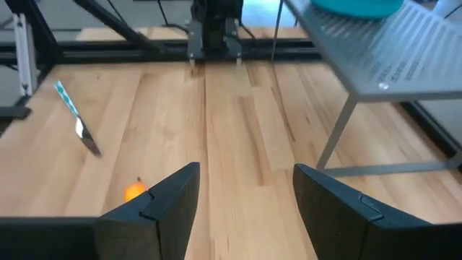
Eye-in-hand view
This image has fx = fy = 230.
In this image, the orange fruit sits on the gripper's left.
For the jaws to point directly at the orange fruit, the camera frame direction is down.
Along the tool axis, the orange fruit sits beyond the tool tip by 0.160 m.
